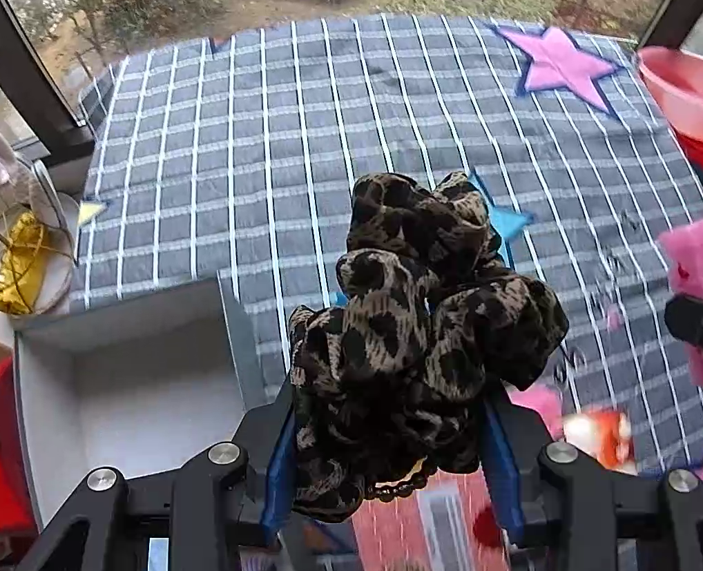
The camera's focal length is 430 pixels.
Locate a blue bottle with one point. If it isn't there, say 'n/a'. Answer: n/a
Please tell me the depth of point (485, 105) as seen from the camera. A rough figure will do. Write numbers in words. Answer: Four hundred seventy-six millimetres
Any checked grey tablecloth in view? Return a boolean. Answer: True
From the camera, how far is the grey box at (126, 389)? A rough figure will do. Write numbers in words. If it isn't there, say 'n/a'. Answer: Three hundred sixty millimetres
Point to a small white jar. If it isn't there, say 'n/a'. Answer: n/a
